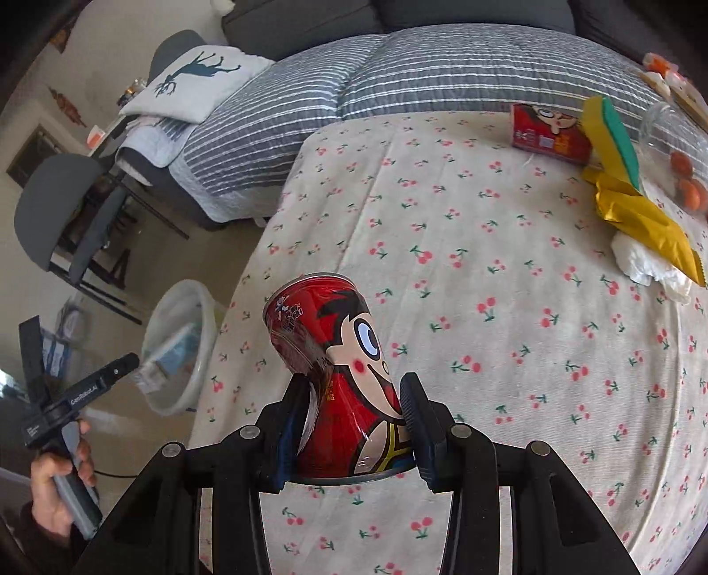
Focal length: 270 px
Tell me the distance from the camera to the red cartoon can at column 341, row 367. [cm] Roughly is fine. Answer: Around 9 cm
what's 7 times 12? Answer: 84
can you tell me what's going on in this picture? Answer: a gripper is at work over a table with a patterned cloth in a living room, with a striped sofa behind it and someone's hand holding another device at the left.
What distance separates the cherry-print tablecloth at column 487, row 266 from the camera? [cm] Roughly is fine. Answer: Around 18 cm
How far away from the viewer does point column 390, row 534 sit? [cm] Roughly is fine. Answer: Around 13 cm
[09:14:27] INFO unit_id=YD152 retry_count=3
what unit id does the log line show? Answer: the unit id is YD152.
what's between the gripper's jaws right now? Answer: a dented red can
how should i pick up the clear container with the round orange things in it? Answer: gently, keeping it upright
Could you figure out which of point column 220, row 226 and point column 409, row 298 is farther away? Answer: Point column 220, row 226
